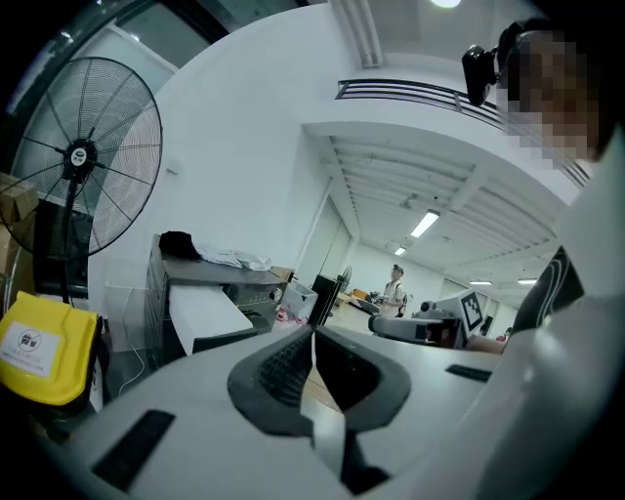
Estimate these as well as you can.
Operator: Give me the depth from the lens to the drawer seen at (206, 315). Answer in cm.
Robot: 31.2 cm
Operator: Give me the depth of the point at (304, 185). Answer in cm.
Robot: 186.5 cm
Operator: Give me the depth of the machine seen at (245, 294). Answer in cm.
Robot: 54.7 cm
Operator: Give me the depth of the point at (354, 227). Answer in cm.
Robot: 451.8 cm
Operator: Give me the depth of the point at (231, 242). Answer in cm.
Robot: 123.5 cm
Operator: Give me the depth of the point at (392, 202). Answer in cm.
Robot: 259.7 cm
